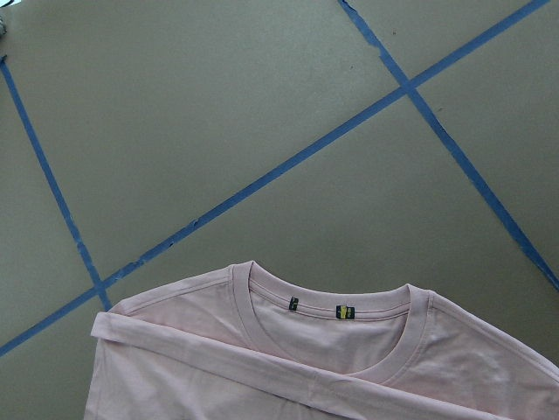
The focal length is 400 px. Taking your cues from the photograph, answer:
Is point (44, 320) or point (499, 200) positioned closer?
point (499, 200)

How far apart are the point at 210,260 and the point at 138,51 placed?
0.890 ft

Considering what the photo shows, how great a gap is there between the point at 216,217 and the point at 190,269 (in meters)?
0.06

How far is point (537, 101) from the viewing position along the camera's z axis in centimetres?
37.5

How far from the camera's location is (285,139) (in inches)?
16.79

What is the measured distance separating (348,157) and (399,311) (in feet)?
0.51

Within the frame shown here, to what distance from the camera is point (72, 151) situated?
1.598 feet

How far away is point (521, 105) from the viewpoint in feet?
1.24

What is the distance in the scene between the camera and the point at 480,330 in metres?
0.35

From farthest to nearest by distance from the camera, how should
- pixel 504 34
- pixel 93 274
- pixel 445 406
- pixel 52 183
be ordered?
pixel 52 183 > pixel 93 274 > pixel 504 34 > pixel 445 406

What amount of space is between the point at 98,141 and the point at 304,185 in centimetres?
25.7

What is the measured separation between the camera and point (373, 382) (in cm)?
36.8

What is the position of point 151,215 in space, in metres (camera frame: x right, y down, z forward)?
(-0.143, 0.008, 0.448)

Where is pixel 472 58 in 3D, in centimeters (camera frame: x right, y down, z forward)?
(18.8, -14.7, 39.5)

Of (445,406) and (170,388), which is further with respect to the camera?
(170,388)

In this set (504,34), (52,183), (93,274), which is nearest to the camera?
(504,34)

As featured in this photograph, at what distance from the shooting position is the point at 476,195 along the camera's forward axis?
1.226 feet

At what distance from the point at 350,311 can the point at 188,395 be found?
0.603 feet

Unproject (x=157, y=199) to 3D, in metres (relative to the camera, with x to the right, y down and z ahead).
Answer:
(-0.137, -0.010, 0.450)

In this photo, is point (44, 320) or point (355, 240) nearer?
point (355, 240)

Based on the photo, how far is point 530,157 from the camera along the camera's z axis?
14.50 inches

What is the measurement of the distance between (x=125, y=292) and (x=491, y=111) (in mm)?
417

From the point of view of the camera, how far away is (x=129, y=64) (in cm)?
48.8
